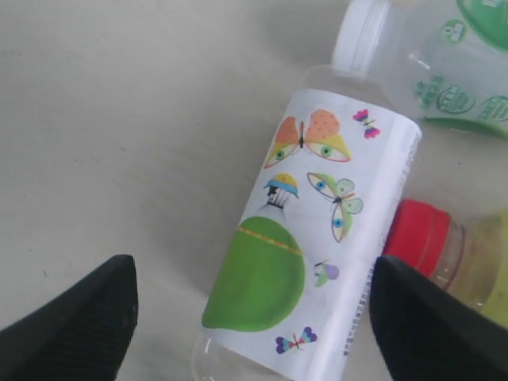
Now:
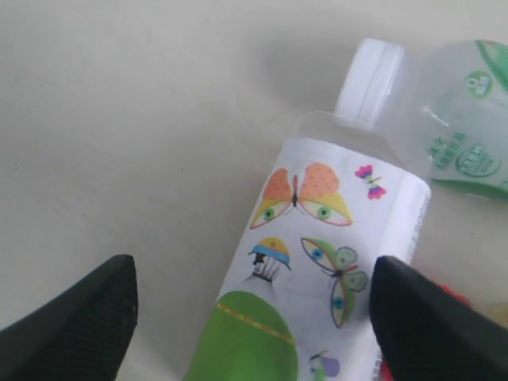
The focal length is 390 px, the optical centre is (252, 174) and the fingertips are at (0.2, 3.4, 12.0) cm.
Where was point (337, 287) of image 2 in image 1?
[337, 211]
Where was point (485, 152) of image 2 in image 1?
[461, 91]
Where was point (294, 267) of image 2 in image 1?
[301, 196]
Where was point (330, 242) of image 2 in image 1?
[331, 175]
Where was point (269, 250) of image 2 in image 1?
[281, 183]
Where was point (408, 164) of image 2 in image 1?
[399, 107]
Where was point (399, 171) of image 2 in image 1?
[391, 113]
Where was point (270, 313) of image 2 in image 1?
[281, 232]
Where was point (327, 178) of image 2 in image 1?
[329, 123]
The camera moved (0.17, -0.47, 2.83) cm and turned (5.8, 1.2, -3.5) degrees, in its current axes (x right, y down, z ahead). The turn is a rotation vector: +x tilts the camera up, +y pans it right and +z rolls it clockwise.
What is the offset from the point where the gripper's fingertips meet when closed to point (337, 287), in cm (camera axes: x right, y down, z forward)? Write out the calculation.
In image 1: (337, 211)
Lens distortion: small
Without the rotation = (337, 211) rotated by (-5.8, -1.2, 3.5) degrees = (326, 256)
Parallax in y = 256 - 287 = -31 px
Pixels from centre = 256 - 174 = 82 px
Depth = (focal length * move down - pixels from centre * move ahead) / parallax = (390 * (-0.47) - 82 * 2.83) / (-31) = (-183.3 - 232.06) / (-31) = -415.36 / (-31) = 13.4 cm
Right of the camera = (x - centre x) * depth / focal length = (337 - 252) * 13.4 / 390 = 2.9 cm
Down from the camera = (y - centre y) * depth / focal length = (287 - 174) * 13.4 / 390 = 3.9 cm
From the fingertips = (right, down, depth) - fingertips = (2.9, 3.9, 13.4) - (0.2, 3.4, 12.0) = (2.7, 0.5, 1.4) cm
Between the fingers? maybe
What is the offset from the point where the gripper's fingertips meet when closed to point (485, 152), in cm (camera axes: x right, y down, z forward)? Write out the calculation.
In image 1: (461, 91)
Lens distortion: small
Without the rotation = (461, 91) rotated by (-5.8, -1.2, 3.5) degrees = (451, 144)
Parallax in x = 451 - 485 = -34 px
Pixels from centre = 451 - 252 = 199 px
Depth = (focal length * move right - pixels from centre * move ahead) / parallax = (390 * 0.17 - 199 * 2.83) / (-34) = (66.3 - 563.17) / (-34) = -496.87 / (-34) = 14.6 cm
Right of the camera = (x - centre x) * depth / focal length = (485 - 252) * 14.6 / 390 = 8.7 cm
Down from the camera = (y - centre y) * depth / focal length = (152 - 174) * 14.6 / 390 = -0.8 cm
From the fingertips = (right, down, depth) - fingertips = (8.7, -0.8, 14.6) - (0.2, 3.4, 12.0) = (8.5, -4.2, 2.6) cm
Between the fingers? no
